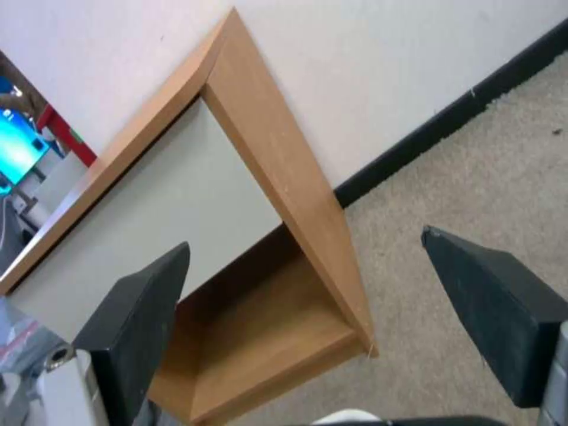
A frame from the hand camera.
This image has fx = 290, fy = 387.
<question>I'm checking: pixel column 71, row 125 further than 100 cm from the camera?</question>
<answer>no</answer>
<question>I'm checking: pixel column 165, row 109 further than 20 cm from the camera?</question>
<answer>yes</answer>
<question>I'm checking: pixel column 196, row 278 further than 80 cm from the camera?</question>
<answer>no</answer>
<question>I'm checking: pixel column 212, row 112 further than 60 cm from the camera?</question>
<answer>no</answer>
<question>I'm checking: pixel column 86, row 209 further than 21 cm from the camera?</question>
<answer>yes</answer>
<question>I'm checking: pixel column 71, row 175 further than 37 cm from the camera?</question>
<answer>yes</answer>
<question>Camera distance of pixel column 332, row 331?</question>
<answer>51.6 cm</answer>
